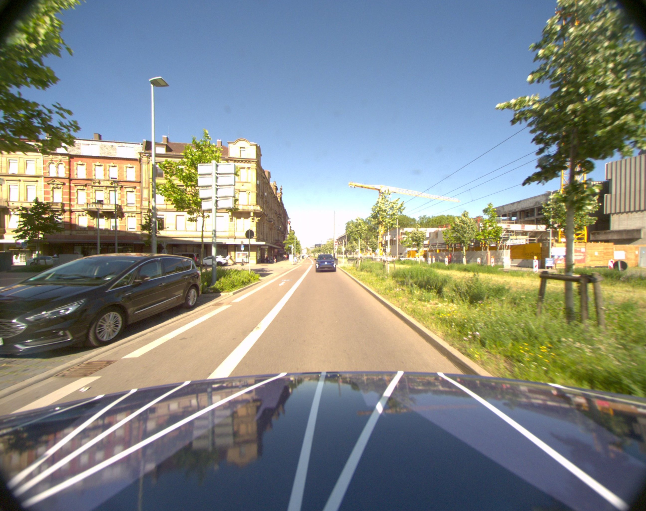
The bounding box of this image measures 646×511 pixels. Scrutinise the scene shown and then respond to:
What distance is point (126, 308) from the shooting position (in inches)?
178

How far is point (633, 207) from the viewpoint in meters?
36.8

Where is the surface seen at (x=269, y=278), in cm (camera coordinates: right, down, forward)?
(-395, 148, 1639)

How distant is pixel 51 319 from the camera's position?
11.5ft

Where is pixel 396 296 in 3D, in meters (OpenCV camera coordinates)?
(2.32, 1.24, 7.34)

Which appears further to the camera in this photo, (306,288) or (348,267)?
(348,267)

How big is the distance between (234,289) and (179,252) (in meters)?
29.0

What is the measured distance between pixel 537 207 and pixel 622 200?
16887 mm

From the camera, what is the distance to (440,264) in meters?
24.0

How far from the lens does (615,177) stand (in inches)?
1516

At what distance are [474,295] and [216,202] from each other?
10675 mm

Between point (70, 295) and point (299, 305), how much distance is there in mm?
5207

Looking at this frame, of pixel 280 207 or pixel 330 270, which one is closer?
pixel 330 270

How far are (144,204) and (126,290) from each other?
36990 mm

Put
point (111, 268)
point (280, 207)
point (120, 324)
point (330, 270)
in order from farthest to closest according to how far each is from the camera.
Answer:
point (280, 207), point (330, 270), point (111, 268), point (120, 324)

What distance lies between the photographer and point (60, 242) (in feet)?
104

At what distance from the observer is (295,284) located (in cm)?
1283

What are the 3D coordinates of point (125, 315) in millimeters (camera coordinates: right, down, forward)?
(-3904, 1118, 4455)

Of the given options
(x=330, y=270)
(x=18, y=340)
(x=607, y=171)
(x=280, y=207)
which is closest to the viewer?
(x=18, y=340)

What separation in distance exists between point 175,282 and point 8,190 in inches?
1852

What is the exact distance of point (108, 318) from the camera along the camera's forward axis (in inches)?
164

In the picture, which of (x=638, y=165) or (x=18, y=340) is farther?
(x=638, y=165)

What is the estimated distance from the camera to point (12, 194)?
1223 inches
